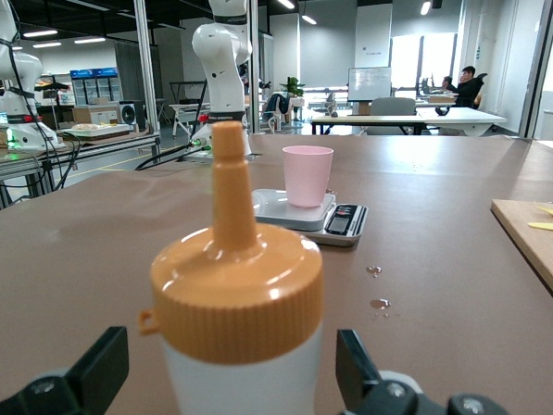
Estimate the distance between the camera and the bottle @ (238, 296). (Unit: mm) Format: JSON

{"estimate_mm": 85}

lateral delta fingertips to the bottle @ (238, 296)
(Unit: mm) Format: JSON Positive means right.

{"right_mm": 5}

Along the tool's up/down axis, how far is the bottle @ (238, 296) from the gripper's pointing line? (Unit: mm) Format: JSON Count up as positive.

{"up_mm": 47}

